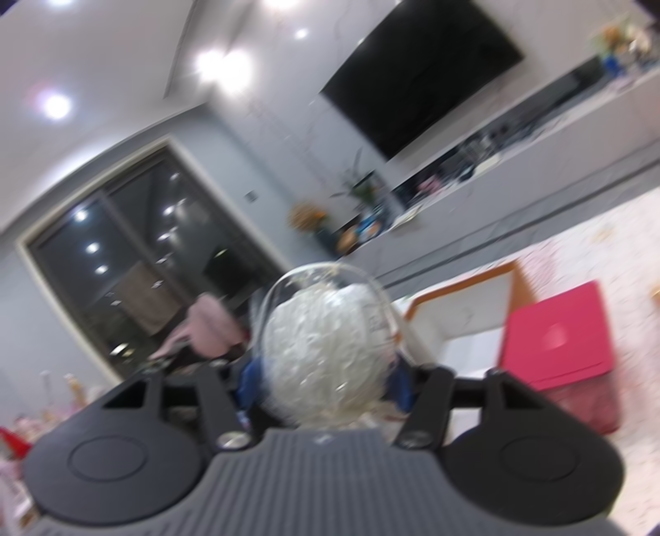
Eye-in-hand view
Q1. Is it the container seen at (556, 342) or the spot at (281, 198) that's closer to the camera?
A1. container seen at (556, 342)

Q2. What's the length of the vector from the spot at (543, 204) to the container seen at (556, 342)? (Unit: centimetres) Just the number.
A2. 151

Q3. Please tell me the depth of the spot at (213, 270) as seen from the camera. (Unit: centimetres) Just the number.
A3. 248

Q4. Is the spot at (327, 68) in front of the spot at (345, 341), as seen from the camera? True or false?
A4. False.

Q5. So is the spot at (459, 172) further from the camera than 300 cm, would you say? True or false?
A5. False.

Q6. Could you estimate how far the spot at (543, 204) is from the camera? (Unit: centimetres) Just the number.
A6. 132

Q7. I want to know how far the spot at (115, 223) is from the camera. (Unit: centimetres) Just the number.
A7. 206

